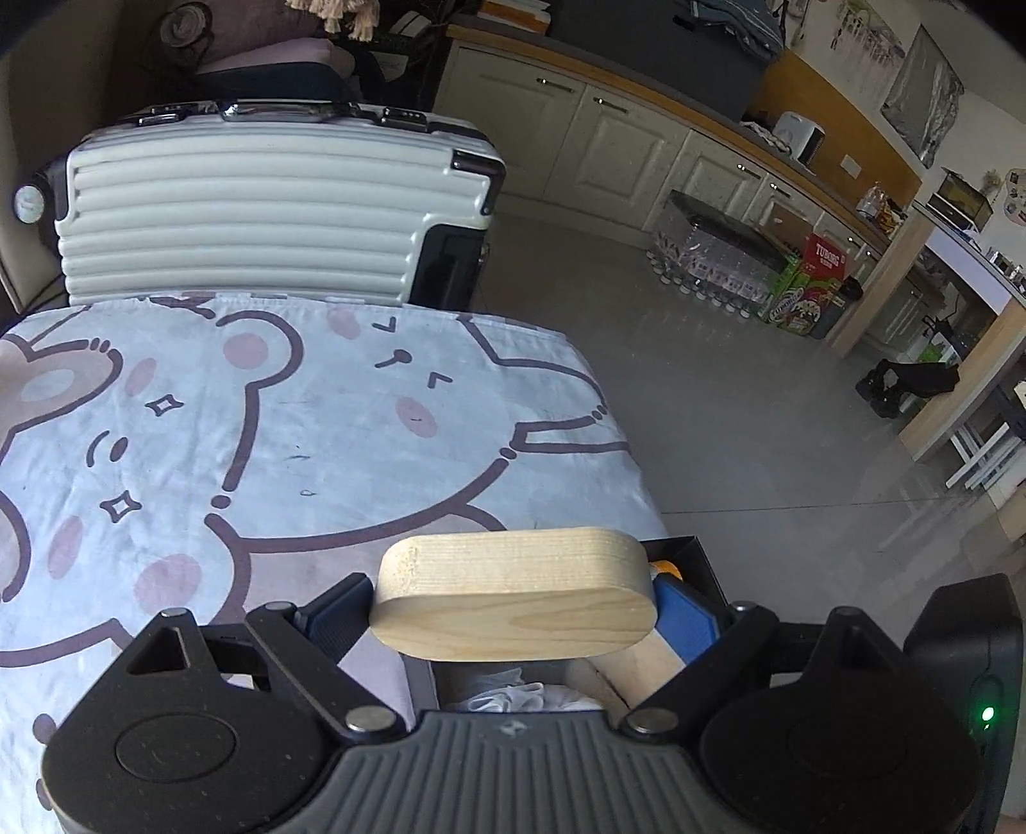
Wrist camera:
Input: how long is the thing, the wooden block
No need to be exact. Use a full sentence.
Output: The real-world length of the wooden block comes to approximately 8 cm.
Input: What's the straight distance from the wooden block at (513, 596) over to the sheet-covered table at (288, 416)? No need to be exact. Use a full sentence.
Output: The real-world distance between the wooden block and the sheet-covered table is approximately 30 cm.
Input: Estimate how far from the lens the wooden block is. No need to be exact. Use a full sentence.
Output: The range from the camera to the wooden block is 13 cm.
